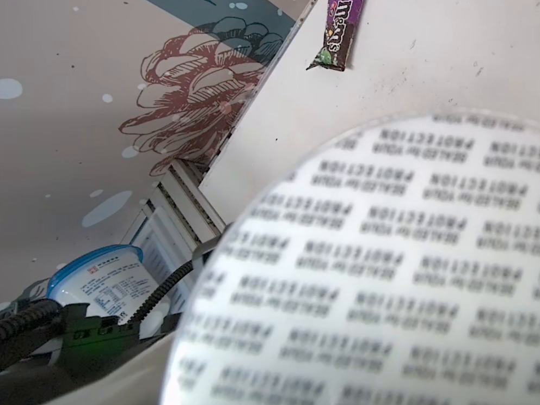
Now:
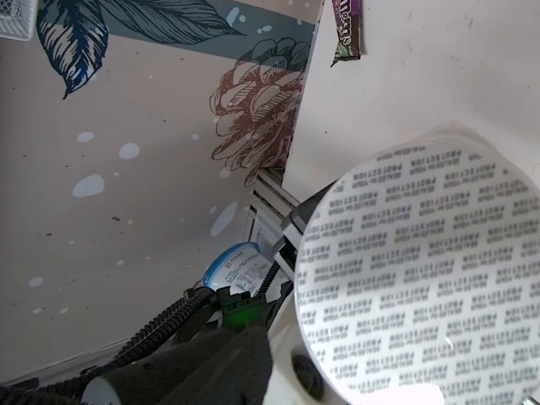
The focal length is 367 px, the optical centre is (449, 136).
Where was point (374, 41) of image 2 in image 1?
[364, 57]
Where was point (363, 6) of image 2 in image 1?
[361, 19]
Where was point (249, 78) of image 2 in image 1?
[200, 51]
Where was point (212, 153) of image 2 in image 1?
[121, 124]
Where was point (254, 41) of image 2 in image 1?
[221, 14]
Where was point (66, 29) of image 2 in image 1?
out of view
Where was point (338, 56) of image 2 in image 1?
[318, 61]
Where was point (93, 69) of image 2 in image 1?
out of view
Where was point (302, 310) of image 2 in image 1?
moved
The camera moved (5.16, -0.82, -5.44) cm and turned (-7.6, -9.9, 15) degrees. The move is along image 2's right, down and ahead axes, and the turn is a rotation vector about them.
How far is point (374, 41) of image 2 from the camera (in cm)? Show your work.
Match in image 1: (364, 57)
Lens distortion: small, but non-square pixels can throw off triangulation
Estimated depth ≈ 53.8 cm
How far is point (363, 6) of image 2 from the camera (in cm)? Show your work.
Match in image 1: (361, 19)
Lens distortion: small, but non-square pixels can throw off triangulation
Estimated depth ≈ 55.1 cm
